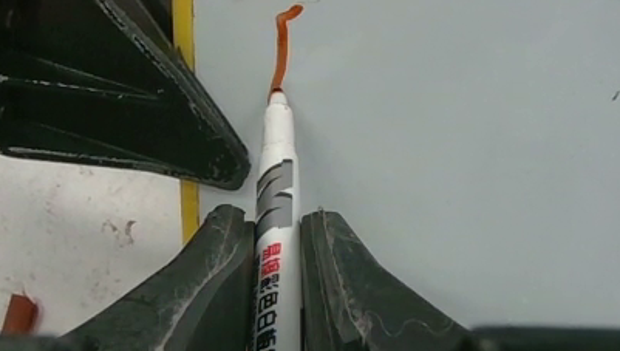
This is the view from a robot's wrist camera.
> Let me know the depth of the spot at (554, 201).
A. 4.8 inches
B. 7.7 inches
B.
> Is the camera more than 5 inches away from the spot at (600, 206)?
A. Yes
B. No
A.
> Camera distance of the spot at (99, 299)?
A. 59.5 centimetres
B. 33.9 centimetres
B.
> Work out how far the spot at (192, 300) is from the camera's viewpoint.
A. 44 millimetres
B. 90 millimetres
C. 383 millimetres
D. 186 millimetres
B.
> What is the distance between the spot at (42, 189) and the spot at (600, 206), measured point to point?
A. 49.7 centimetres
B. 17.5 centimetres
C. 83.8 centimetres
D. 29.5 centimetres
D.
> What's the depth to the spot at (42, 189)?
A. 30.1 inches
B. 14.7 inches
B.
